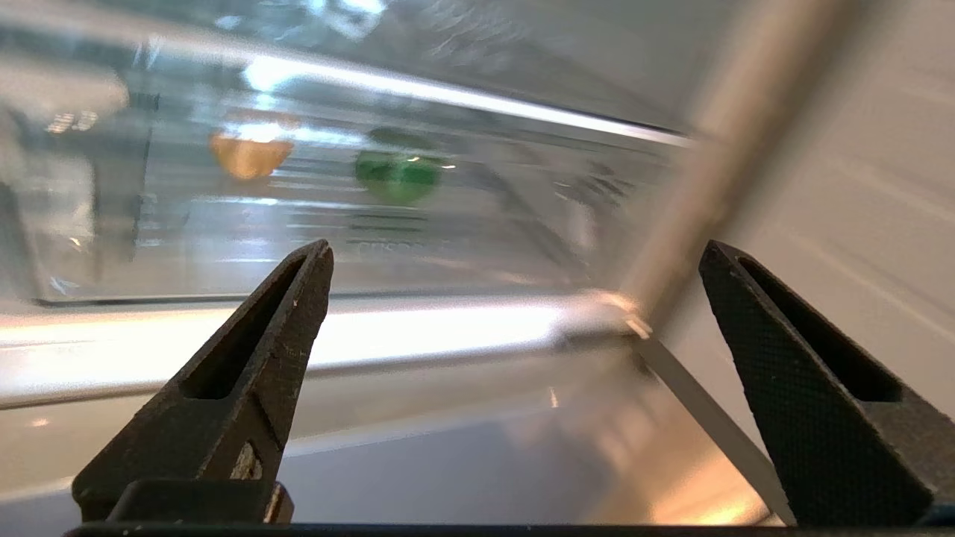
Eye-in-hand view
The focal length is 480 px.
Measured across, the bell pepper @ [395, 175] comes to 5.9 centimeters.
